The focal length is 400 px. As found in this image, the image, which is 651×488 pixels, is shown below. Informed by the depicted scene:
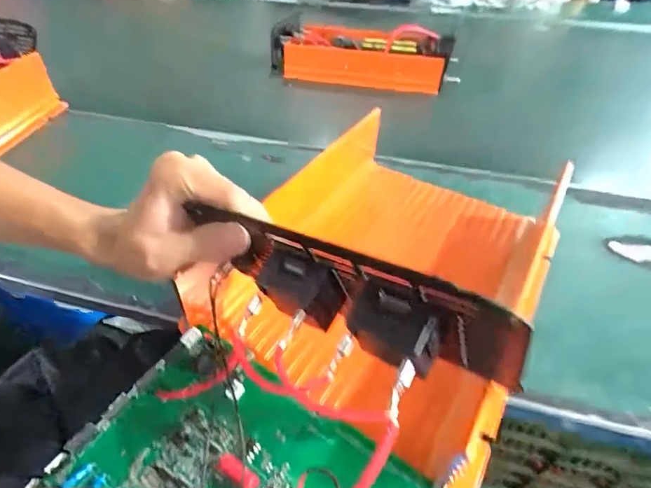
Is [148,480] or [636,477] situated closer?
[148,480]

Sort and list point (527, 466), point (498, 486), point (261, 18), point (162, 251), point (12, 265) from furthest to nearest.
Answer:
point (261, 18), point (498, 486), point (527, 466), point (12, 265), point (162, 251)

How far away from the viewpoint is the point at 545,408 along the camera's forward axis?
270 mm

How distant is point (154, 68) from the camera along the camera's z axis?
1.38m

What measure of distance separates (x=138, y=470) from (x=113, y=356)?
0.28 metres

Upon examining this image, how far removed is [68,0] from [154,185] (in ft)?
5.11

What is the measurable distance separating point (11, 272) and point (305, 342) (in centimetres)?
28.4

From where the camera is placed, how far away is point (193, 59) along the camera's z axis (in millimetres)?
1356

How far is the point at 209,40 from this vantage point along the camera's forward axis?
1334mm

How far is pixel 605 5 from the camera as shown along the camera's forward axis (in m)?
1.18

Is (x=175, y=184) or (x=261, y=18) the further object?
(x=261, y=18)

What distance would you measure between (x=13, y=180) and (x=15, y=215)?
3.5 cm

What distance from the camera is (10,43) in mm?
552

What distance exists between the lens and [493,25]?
1.09 metres

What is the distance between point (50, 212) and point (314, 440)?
8.80 inches

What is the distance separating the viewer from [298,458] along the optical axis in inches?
8.95

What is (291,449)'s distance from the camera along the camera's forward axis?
231mm

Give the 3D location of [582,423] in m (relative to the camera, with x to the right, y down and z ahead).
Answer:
(0.166, 0.117, 0.267)

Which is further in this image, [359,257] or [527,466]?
[527,466]

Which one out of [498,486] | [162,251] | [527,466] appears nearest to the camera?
[162,251]

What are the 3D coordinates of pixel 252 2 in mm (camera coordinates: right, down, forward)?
(-220, -721, 1188)

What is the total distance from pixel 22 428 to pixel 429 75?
28.34 inches

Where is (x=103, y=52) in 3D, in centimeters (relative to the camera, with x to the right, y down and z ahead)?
(-78.8, -67.6, 137.5)
